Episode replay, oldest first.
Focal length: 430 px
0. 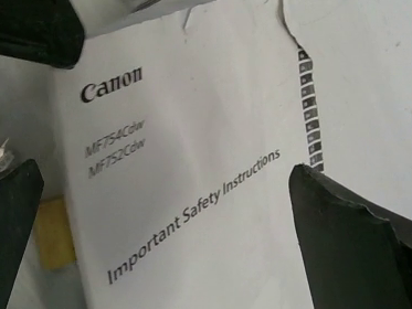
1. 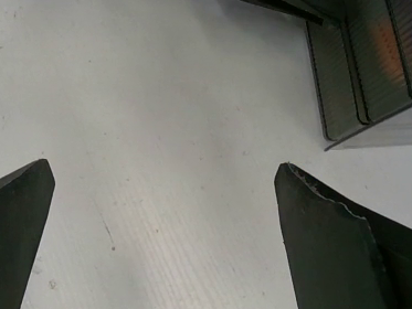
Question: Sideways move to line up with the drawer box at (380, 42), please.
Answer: Right: 146 mm.

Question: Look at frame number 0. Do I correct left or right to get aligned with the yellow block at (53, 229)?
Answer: Left.

